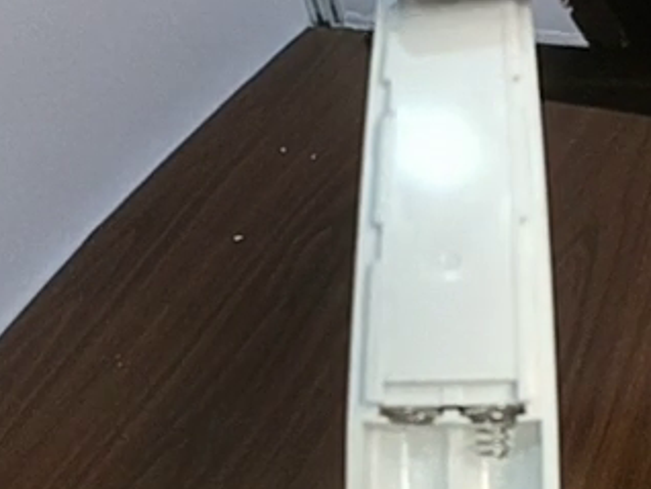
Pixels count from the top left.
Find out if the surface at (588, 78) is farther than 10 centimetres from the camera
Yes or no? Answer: Yes.
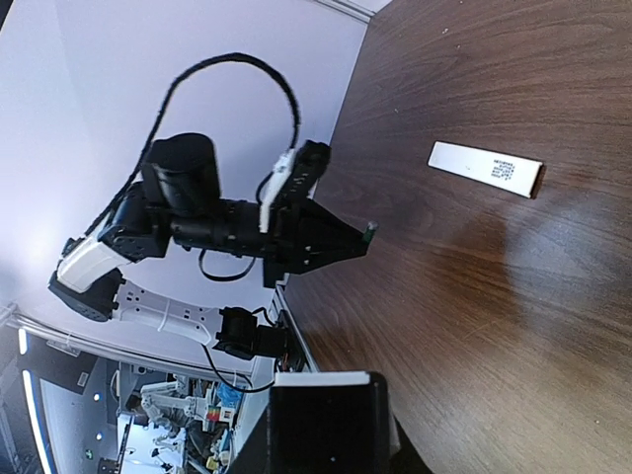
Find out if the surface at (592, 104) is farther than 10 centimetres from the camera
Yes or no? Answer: Yes.
